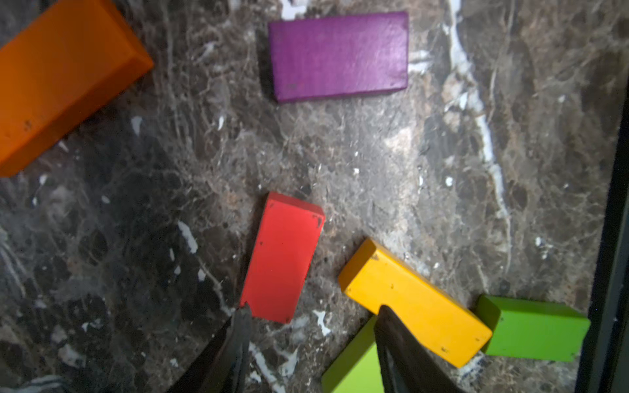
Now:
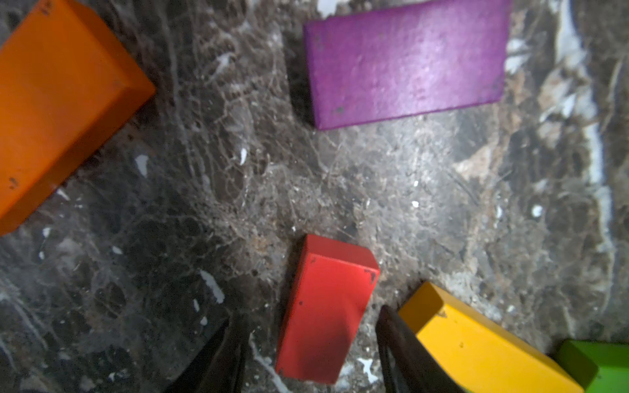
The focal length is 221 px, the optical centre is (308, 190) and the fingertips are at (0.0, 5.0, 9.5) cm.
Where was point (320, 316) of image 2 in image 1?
[276, 258]
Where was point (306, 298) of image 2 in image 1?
[266, 239]
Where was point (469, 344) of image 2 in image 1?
[398, 285]
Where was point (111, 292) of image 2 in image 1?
[95, 240]
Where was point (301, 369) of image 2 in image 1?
[258, 308]
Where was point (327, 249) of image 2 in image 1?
[284, 199]
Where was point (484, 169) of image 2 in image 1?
[407, 145]
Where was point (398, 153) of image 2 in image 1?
[342, 128]
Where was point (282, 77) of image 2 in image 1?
[254, 63]
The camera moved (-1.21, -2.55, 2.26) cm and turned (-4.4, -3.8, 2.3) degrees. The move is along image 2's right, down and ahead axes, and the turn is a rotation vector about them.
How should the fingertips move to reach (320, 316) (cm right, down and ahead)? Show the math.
Same point in image 1: (276, 258)
Lens distortion: small
Without the rotation = (276, 258) rotated by (4.4, 3.8, -2.3) degrees = (294, 240)
Shift in y = 240 - 316 = -76 px
Pixels from centre = 240 - 190 = 50 px
Depth = (focal length * move down - pixels from centre * move ahead) / shift = (221 * (-2.55) - 50 * 2.26) / (-76) = (-563.55 - 113) / (-76) = -676.55 / (-76) = 8.9 cm
Right of the camera: about 0.5 cm
Down from the camera: about 4.8 cm
Offset = (right, down, depth) - fingertips = (0.5, 4.8, 8.9) - (0.0, 5.0, 9.5) = (0.5, -0.2, -0.6) cm
If I closed now, would that point be between the fingertips? yes
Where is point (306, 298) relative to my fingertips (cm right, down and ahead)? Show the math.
Same point in image 1: (266, 239)
Lens distortion: small
Without the rotation = (266, 239) rotated by (4.4, 3.8, -2.3) degrees = (283, 222)
Shift in y = 222 - 298 = -76 px
Pixels from centre = 222 - 190 = 32 px
Depth = (focal length * move down - pixels from centre * move ahead) / shift = (221 * (-2.55) - 32 * 2.26) / (-76) = (-563.55 - 72.32) / (-76) = -635.87 / (-76) = 8.4 cm
Right of the camera: about -0.1 cm
Down from the camera: about 3.8 cm
Offset = (right, down, depth) - fingertips = (-0.1, 3.8, 8.4) - (0.0, 5.0, 9.5) = (-0.1, -1.2, -1.1) cm
If I closed now, would that point be between the fingertips? maybe
